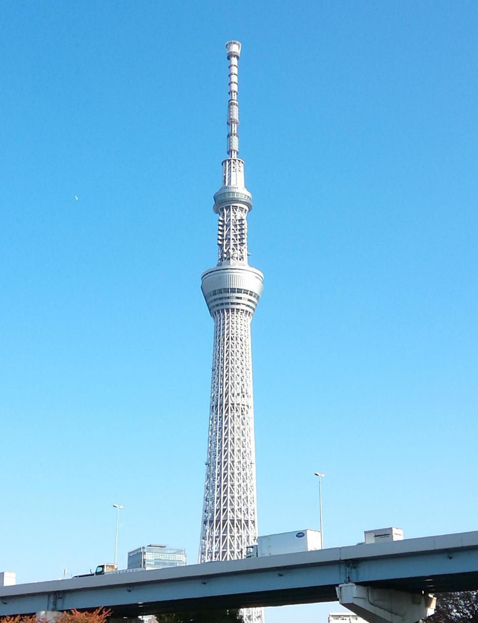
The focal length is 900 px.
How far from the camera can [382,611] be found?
66.8m

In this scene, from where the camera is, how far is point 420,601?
73.9m

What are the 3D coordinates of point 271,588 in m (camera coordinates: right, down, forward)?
(2.44, 20.82, 67.88)

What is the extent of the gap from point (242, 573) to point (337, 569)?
860 centimetres

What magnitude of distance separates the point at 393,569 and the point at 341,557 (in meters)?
3.69

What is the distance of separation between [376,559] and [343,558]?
2.29m

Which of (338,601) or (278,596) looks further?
(278,596)

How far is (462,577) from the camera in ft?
209

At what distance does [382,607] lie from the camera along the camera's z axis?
6694 cm

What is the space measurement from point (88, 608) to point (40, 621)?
604cm

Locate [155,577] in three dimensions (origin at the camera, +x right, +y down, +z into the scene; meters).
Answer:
(-6.79, 21.63, 73.38)

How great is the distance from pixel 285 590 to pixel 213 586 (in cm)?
574

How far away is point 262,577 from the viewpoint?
68438 mm

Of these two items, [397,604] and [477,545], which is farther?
[397,604]

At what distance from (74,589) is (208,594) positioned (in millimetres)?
14313

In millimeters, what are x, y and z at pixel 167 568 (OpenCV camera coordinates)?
(-5865, 20976, 73750)

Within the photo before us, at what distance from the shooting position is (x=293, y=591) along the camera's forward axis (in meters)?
73.5

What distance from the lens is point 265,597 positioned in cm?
7888

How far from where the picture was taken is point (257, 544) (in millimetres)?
76438

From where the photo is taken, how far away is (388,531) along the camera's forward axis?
63.7 meters
